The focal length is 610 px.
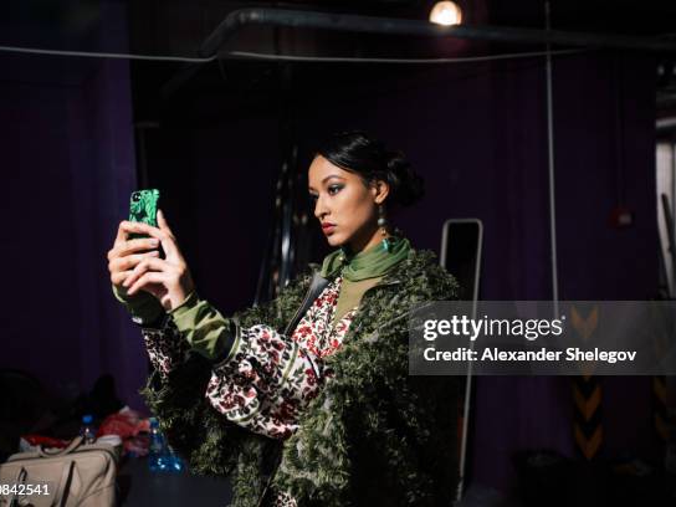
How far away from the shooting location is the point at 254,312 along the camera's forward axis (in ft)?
4.75

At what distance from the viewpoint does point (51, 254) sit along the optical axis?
3.71m

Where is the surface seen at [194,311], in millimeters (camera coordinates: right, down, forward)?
(-224, 90, 949)

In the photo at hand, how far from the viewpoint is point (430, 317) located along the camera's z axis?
1.22 m

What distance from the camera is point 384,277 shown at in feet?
4.24

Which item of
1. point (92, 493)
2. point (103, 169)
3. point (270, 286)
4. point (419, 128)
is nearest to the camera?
point (92, 493)

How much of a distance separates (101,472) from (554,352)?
238 cm

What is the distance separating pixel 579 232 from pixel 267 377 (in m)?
2.81

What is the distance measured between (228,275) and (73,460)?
3.24 m

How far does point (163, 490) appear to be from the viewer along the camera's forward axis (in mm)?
2311

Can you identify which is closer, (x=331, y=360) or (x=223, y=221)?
(x=331, y=360)

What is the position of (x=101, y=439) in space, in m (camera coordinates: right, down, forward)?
(-1.01, 0.79, 2.60)

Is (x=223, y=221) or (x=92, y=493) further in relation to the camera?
(x=223, y=221)

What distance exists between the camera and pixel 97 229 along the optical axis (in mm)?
3565

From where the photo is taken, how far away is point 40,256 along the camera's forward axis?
3.68 m

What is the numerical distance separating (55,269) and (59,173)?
0.58 metres

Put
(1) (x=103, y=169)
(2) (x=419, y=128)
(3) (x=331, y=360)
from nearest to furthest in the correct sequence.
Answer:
1. (3) (x=331, y=360)
2. (1) (x=103, y=169)
3. (2) (x=419, y=128)

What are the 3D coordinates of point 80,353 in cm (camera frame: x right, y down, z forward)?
(-161, 63, 381)

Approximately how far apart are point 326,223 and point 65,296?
9.69 feet

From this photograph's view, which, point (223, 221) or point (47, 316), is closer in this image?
point (47, 316)

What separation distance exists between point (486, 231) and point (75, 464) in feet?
7.91

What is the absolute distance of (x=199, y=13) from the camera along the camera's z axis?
358cm

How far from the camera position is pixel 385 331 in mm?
1154
